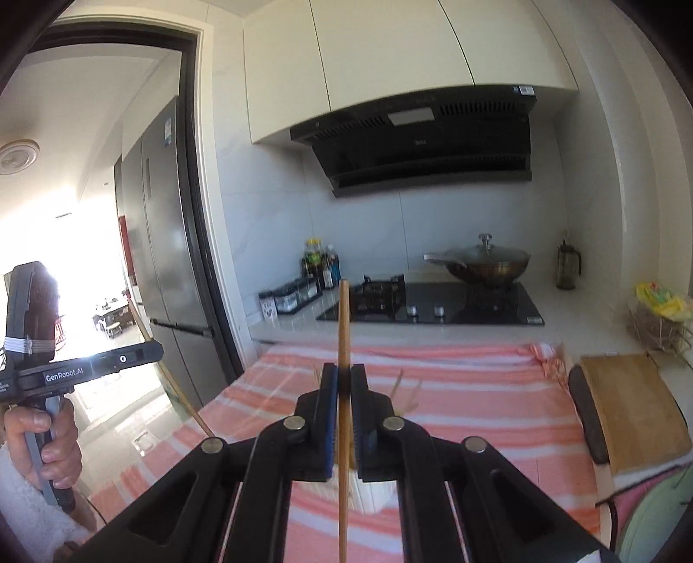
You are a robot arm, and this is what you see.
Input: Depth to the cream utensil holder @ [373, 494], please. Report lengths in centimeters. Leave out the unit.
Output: 27.9
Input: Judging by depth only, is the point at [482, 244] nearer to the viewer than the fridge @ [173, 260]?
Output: Yes
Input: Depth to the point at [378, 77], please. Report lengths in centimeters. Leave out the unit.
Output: 64.7
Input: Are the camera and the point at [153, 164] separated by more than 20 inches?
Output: Yes
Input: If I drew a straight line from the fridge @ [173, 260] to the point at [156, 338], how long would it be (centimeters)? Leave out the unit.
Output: 76.3
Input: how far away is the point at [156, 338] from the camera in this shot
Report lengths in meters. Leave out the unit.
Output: 1.424
